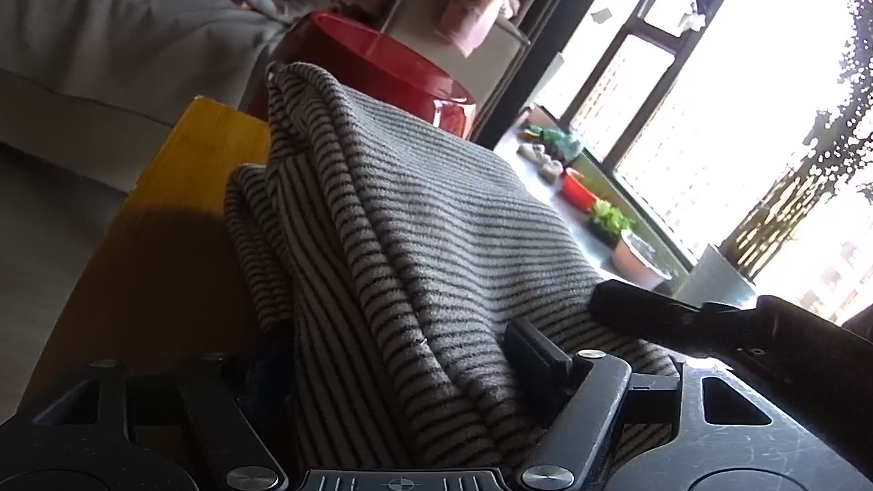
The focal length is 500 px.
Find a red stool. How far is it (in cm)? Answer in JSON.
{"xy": [365, 59], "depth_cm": 49.3}
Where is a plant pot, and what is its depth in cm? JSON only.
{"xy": [715, 279], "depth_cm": 170.0}
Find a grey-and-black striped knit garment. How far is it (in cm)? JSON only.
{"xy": [399, 243], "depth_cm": 12.5}
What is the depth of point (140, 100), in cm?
75.3
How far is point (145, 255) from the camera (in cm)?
17.8
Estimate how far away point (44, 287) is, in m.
0.693
